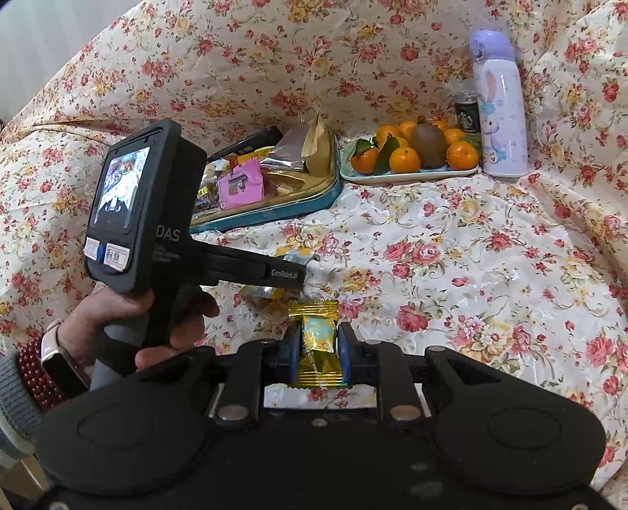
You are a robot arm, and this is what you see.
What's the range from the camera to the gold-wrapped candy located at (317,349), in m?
0.122 m

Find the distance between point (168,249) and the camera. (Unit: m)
0.132 m

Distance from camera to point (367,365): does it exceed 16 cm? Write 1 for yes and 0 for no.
0

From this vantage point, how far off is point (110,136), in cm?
43.0 cm

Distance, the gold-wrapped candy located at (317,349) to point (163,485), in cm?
9.3 cm

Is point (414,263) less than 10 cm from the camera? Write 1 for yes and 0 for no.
0

